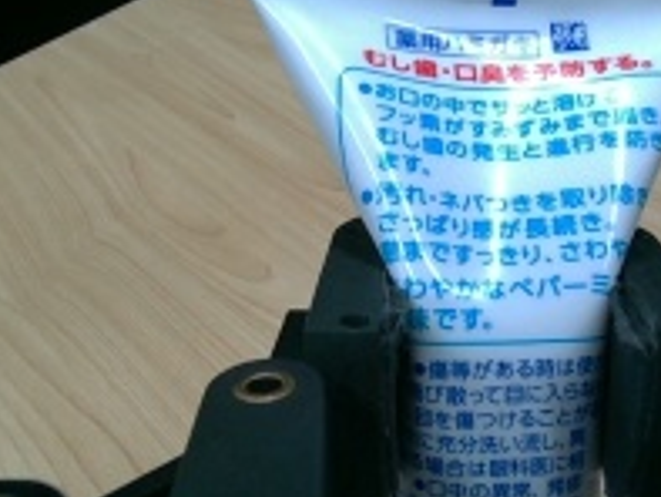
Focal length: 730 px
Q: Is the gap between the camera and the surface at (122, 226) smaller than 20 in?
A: yes
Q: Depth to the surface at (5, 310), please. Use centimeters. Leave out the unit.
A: 37
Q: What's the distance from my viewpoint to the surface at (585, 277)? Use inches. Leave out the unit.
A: 3
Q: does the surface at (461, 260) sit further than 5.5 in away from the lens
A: no
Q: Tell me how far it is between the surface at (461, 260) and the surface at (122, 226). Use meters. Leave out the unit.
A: 0.33
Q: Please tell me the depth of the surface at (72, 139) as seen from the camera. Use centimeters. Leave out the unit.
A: 46
